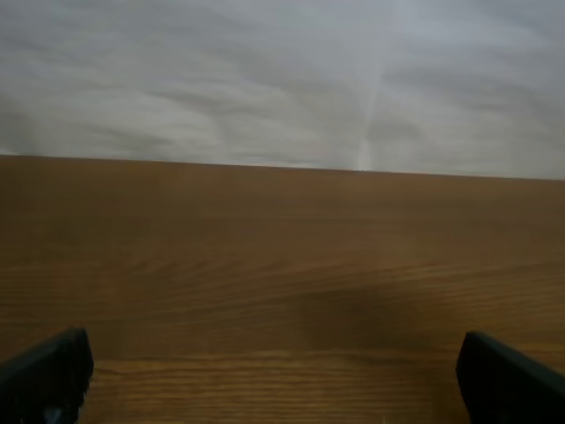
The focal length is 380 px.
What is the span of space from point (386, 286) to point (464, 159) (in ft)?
1.36

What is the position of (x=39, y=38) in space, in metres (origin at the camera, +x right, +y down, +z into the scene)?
(-0.331, -0.237, 0.505)

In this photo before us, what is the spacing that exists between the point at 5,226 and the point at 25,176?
137mm

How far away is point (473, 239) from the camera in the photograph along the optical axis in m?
0.52

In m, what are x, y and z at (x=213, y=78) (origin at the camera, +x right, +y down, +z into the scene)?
(-0.103, -0.201, 0.569)

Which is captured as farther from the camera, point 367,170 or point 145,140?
point 367,170

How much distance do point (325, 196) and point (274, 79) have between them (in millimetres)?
194

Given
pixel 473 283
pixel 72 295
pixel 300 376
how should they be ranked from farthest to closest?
1. pixel 473 283
2. pixel 72 295
3. pixel 300 376

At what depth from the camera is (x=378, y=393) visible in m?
0.29

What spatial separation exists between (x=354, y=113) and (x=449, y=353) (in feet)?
1.35

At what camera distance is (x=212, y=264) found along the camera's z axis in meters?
0.41

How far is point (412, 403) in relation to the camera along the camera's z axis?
0.29 meters

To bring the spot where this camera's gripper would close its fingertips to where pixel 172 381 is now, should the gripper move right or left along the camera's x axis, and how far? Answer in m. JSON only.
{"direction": "left", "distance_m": 0.079}

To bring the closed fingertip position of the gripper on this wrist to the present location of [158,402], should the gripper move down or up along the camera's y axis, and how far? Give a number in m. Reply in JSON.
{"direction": "down", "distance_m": 0.098}

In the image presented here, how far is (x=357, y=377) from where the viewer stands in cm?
30.3

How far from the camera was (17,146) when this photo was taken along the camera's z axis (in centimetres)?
57.4

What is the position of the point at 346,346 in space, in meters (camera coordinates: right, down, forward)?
(0.055, 0.116, 0.330)

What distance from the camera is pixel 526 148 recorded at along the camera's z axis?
71.8 cm

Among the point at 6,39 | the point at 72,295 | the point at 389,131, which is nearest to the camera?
the point at 72,295

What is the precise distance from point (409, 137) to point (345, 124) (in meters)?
0.12

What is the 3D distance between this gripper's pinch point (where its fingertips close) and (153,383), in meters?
0.22

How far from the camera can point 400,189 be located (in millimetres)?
640

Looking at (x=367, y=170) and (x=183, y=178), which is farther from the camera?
(x=367, y=170)

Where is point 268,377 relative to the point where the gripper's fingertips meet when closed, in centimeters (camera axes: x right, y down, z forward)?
(-0.7, 9.2, 19.7)

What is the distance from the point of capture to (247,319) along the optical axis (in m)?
0.34

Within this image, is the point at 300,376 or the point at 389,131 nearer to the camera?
the point at 300,376

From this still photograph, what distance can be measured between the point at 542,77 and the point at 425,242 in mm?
393
